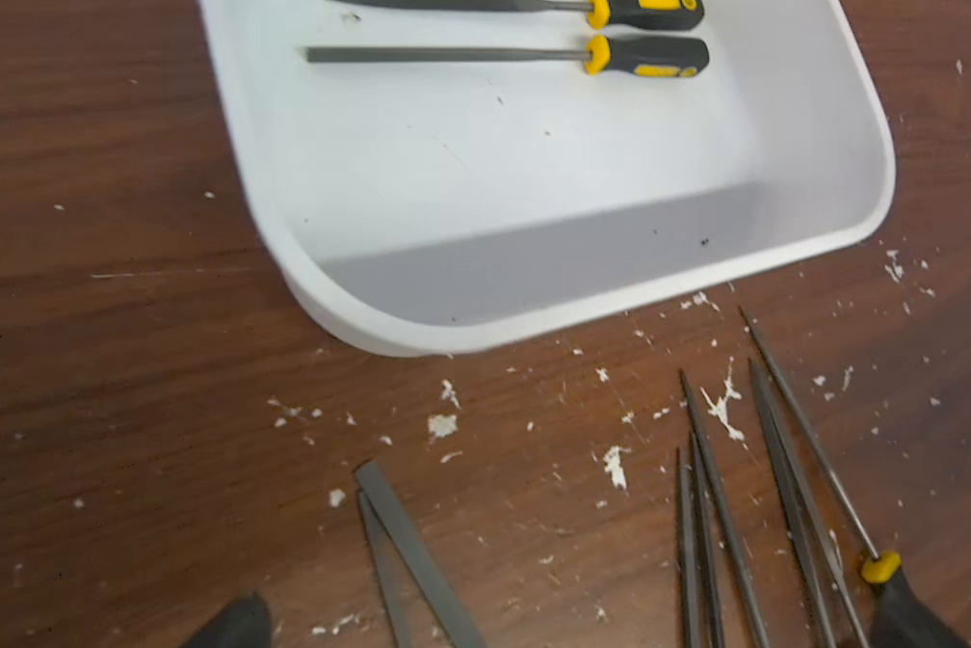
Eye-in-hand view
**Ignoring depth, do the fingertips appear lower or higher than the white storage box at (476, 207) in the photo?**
lower

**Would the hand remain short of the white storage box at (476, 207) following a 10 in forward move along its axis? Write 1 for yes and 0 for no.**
0

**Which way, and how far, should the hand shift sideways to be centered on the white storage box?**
1.3 in left

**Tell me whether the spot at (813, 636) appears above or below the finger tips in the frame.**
below

